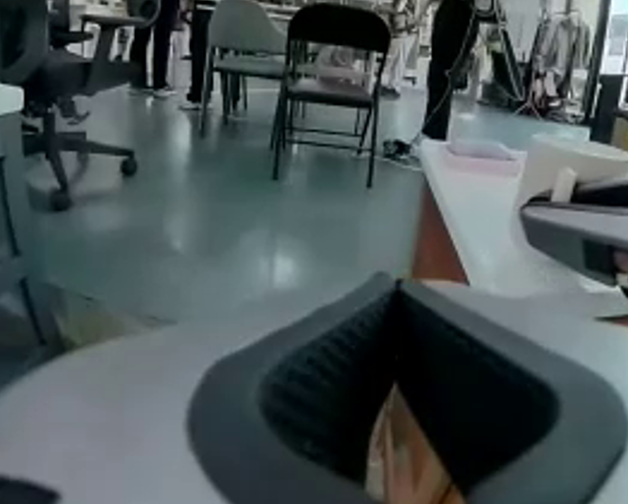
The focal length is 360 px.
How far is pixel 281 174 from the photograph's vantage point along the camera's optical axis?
1647 millimetres

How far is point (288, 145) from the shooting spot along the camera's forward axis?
79.07 inches

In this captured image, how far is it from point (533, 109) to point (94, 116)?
4.613 metres

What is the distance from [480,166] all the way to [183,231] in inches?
38.18

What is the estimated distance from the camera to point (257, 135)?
211.2cm

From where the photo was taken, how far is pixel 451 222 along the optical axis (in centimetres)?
35.1

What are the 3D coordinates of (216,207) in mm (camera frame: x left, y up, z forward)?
(351, 148, 1335)

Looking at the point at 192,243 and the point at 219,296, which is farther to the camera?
the point at 192,243

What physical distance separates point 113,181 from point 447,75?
1.735m

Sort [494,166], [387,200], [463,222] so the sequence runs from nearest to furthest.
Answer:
[463,222]
[494,166]
[387,200]

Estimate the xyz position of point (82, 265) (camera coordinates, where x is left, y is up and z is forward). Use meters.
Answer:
(0.627, -0.071, 0.985)

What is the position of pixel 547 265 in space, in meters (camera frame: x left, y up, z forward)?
(-0.178, -0.022, 0.255)

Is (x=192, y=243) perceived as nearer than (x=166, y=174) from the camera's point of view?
Yes

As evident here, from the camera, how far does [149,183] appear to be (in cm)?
143.9

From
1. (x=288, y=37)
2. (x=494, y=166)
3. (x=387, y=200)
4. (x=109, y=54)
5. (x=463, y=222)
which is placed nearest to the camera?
(x=463, y=222)

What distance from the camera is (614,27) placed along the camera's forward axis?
2.664 metres

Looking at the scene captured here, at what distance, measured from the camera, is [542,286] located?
239 mm

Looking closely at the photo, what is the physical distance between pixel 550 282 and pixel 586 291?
29 millimetres

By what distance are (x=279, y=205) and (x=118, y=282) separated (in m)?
0.631

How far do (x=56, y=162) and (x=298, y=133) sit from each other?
4.524 ft

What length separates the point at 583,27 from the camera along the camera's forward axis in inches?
117.00

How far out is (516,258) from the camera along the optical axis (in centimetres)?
27.1

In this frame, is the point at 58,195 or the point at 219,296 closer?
the point at 219,296
